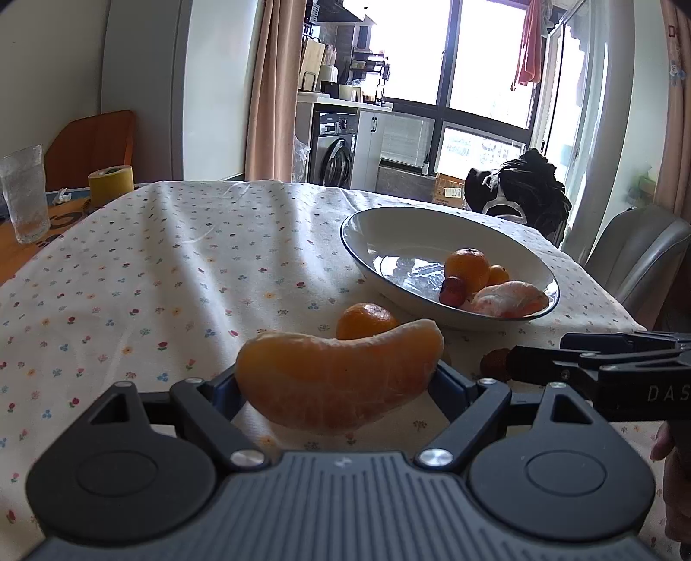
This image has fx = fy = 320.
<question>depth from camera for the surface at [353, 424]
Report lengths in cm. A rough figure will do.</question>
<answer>Looks like 11 cm.</answer>
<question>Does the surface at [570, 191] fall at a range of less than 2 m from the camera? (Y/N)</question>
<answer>Y</answer>
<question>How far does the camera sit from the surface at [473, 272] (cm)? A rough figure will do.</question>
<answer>Its depth is about 26 cm.</answer>
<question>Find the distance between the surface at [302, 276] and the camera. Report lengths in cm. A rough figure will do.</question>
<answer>Looks like 26 cm.</answer>
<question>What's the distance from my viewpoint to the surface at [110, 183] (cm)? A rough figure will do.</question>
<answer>Maybe 38 cm.</answer>
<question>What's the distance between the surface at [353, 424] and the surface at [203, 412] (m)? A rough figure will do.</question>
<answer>They're about 0.06 m apart.</answer>
